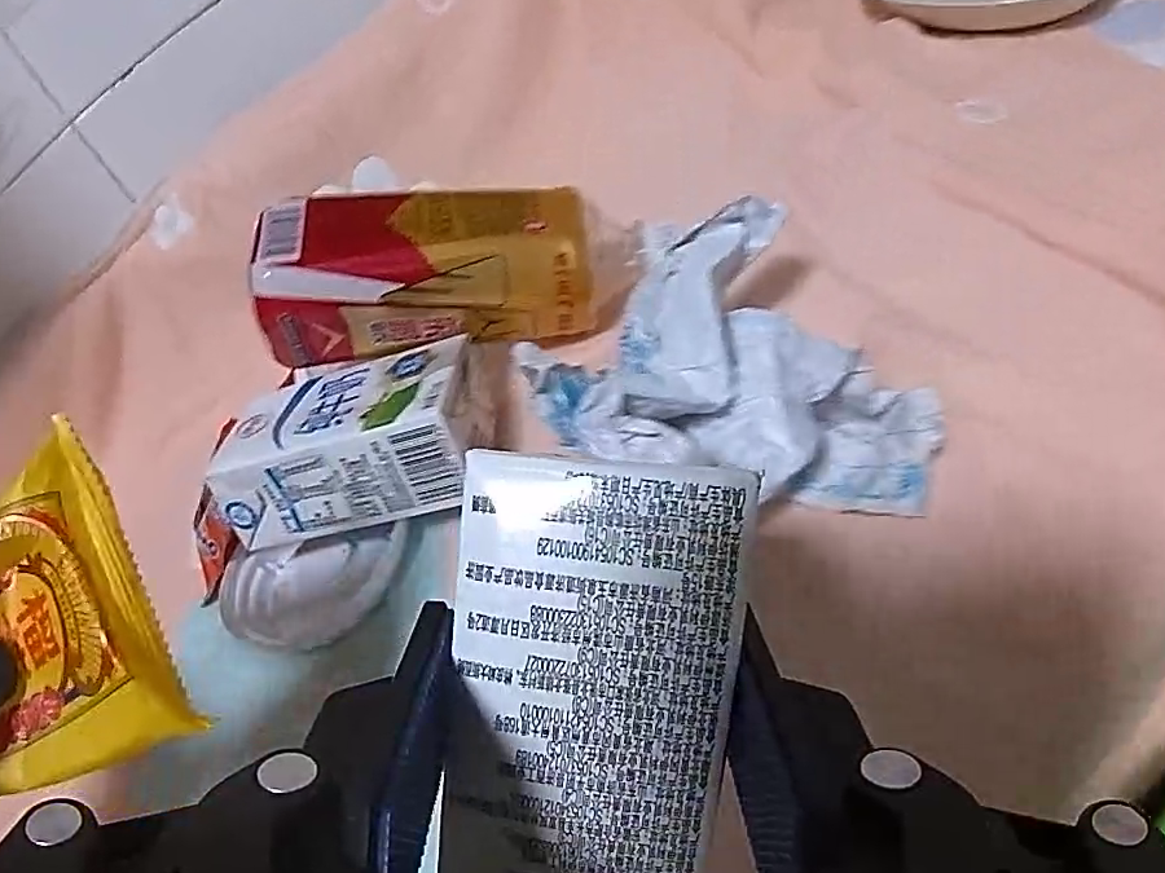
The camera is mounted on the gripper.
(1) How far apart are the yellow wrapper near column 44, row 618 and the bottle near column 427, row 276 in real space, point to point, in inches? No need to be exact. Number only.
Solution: 8
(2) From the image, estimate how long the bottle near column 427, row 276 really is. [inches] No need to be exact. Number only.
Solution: 6
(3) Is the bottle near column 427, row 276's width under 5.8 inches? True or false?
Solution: True
